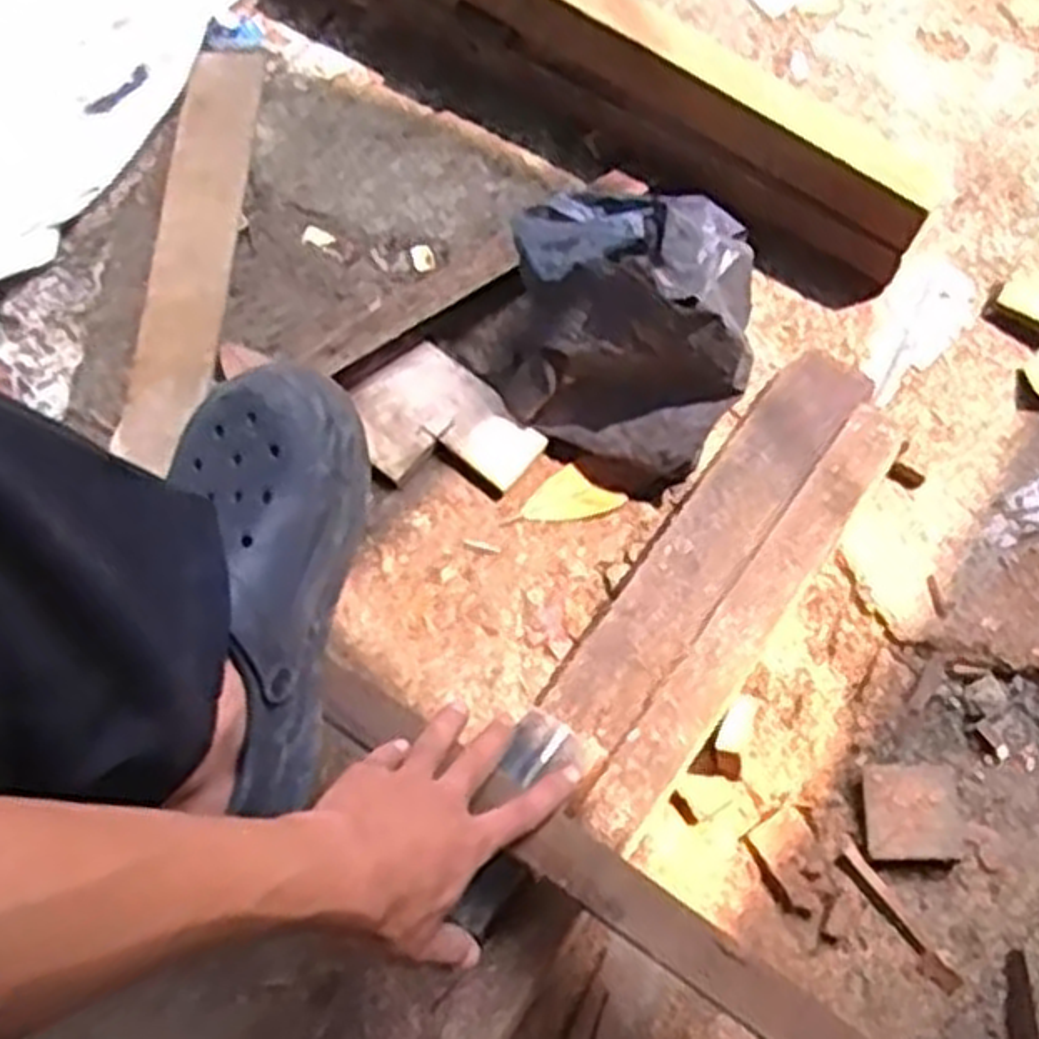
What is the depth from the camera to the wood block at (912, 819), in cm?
76.9
